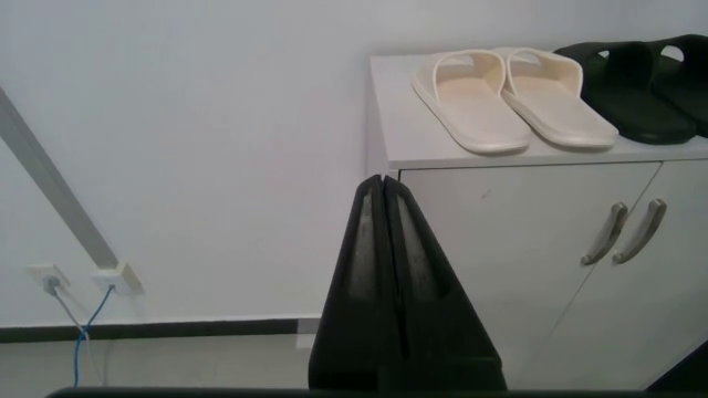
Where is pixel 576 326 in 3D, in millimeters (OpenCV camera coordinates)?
(362, 197, 569)

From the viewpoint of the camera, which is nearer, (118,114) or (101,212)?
(118,114)

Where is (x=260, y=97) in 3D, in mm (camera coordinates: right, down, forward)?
(-155, -181, 616)

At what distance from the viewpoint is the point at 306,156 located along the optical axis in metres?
0.69

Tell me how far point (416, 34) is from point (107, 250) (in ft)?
2.62

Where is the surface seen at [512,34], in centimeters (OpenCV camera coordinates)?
(26.3, -27.5, 57.9)

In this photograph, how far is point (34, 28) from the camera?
0.54 m

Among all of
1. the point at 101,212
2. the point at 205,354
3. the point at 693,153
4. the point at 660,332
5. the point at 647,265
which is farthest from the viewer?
the point at 205,354

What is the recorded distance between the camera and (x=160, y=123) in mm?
636

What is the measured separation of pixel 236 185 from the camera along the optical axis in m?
0.73

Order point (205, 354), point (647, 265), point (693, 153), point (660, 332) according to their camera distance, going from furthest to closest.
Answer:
1. point (205, 354)
2. point (660, 332)
3. point (647, 265)
4. point (693, 153)

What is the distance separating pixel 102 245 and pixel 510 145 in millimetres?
864

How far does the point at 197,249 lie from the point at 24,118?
0.39 m

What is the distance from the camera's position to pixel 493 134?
0.35 meters

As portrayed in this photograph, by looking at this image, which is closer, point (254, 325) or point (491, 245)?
point (491, 245)

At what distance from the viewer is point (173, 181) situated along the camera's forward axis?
2.341ft

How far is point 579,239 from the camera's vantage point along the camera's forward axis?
0.43 m

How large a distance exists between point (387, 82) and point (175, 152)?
1.404 ft

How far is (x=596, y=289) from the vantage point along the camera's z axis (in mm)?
502

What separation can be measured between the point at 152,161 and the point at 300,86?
0.32 meters

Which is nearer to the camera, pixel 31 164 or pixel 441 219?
pixel 441 219

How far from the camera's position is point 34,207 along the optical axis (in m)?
0.73

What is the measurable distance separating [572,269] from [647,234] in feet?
0.30
